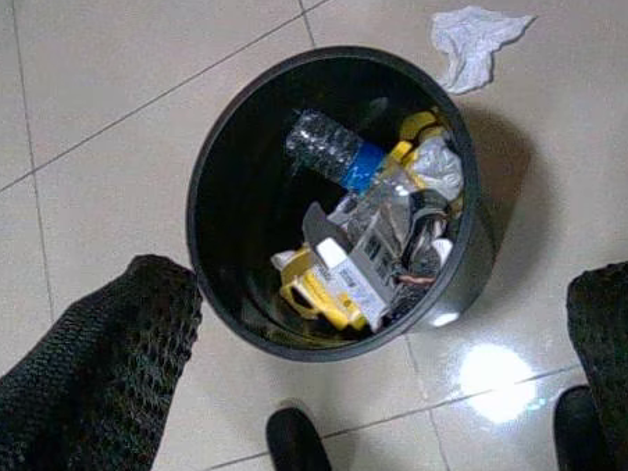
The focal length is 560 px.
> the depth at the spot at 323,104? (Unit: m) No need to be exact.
0.54 m
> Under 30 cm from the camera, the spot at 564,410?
No
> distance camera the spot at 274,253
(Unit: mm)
596 mm
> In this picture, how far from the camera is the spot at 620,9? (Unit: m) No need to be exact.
0.60 m
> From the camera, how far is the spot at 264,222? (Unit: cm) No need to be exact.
59 cm
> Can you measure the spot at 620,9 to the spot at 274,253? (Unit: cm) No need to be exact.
47 cm
